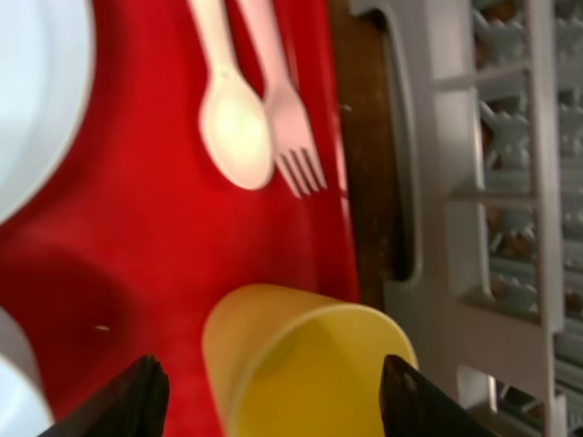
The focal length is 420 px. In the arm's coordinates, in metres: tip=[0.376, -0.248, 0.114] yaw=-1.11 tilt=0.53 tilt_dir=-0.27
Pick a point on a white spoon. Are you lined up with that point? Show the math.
White spoon: pixel (235, 130)
Where the gripper would land: (184, 278)
Error right in the picture ≈ 0.023 m
Error up in the picture ≈ 0.073 m
Picture right, in the arm's axes = (cos(yaw), sin(yaw)) = (cos(-1.11), sin(-1.11)) = (0.445, -0.896)
Picture up, in the arm's axes = (-sin(yaw), cos(yaw)) = (0.896, 0.445)
Move = error right · picture right + error up · picture up = 0.023 · (0.445, -0.896) + 0.073 · (0.896, 0.445) = (0.076, 0.012) m
Goal = tip + move = (0.376, -0.248) + (0.076, 0.012) = (0.452, -0.236) m
Length of the move = √(0.076² + 0.012²) = 0.077 m
Lined up (within 0.02 m)? 0.077 ≥ 0.02, so no
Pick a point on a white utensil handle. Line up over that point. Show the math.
White utensil handle: pixel (209, 27)
Where the gripper would land: (184, 278)
Error right in the picture ≈ 0.009 m
Error up in the picture ≈ 0.117 m
Picture right, in the arm's axes = (cos(yaw), sin(yaw)) = (cos(-1.11), sin(-1.11)) = (0.445, -0.896)
Picture up, in the arm's axes = (-sin(yaw), cos(yaw)) = (0.896, 0.445)
Move = error right · picture right + error up · picture up = 0.009 · (0.445, -0.896) + 0.117 · (0.896, 0.445) = (0.109, 0.044) m
Goal = tip + move = (0.376, -0.248) + (0.109, 0.044) = (0.485, -0.204) m
Length of the move = √(0.109² + 0.044²) = 0.118 m
Lined up before the move (within 0.02 m)? 0.118 ≥ 0.02, so no
